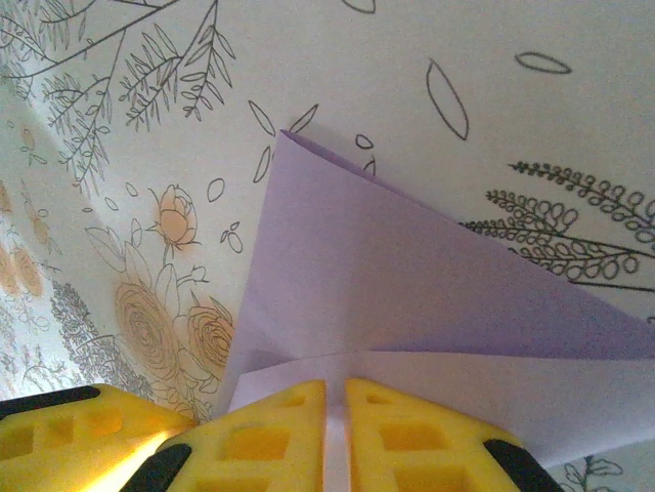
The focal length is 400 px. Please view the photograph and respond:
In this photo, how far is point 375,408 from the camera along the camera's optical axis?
74 mm

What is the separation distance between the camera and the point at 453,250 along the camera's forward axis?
0.068 metres

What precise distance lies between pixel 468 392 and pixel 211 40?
0.290ft

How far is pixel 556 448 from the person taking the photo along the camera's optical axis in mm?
66

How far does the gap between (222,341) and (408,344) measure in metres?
0.063

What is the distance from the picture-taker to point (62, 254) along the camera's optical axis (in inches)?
6.67

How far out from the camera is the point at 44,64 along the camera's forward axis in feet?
0.428

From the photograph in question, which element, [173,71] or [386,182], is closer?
[386,182]

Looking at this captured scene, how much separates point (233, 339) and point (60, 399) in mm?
73

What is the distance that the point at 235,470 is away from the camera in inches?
2.28

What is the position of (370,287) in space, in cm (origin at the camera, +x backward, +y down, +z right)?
(-8.0, 0.8, 0.8)

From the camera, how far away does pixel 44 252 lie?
181 millimetres

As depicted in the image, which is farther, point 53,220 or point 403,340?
point 53,220

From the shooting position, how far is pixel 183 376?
0.458 feet

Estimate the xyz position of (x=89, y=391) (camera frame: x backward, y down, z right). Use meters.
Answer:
(-0.140, 0.051, -0.085)

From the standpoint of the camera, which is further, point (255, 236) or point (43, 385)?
point (43, 385)

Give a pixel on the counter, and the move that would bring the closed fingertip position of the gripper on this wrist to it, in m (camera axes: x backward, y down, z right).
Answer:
(462,62), offset (0.034, -0.063, 0.019)

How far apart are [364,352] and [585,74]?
6.2cm
